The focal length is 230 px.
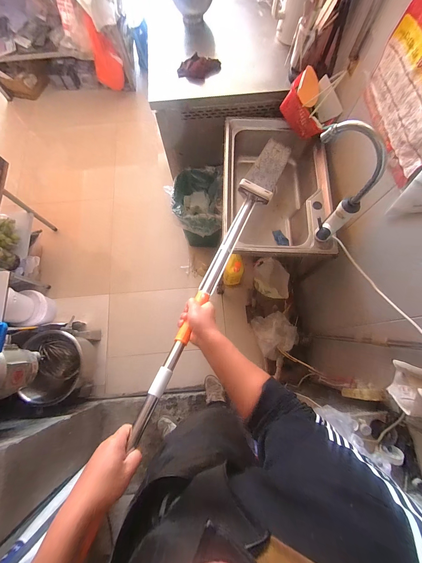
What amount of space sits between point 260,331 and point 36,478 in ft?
4.067

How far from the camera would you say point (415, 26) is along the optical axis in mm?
606

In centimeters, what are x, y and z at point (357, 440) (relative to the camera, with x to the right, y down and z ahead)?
(42.0, 45.6, 65.1)

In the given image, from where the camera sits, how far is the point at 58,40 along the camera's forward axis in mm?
1827

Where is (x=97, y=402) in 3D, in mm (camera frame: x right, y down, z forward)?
(-648, 692, 1298)

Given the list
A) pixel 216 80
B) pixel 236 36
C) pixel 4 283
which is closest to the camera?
pixel 4 283

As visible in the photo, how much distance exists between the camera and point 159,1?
173.3 cm

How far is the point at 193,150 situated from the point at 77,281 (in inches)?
47.37

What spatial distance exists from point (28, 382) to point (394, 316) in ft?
4.483

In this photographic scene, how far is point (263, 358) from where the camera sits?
1481mm

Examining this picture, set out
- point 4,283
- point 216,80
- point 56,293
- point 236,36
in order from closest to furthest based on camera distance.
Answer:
point 4,283 → point 216,80 → point 236,36 → point 56,293

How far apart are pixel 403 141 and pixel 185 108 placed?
88.0cm

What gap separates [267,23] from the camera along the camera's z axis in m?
1.150

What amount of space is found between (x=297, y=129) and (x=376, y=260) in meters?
0.676

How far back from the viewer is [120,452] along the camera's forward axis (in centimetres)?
37.5

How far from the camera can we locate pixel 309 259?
4.223ft

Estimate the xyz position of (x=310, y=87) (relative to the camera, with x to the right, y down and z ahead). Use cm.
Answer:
(39.1, -76.4, 89.4)

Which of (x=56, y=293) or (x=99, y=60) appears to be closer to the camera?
(x=56, y=293)

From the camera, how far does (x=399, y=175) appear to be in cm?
69.2

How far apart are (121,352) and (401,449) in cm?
145.5

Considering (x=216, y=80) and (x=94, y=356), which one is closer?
(x=216, y=80)

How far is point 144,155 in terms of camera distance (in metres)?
2.280

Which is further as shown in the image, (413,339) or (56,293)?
(56,293)
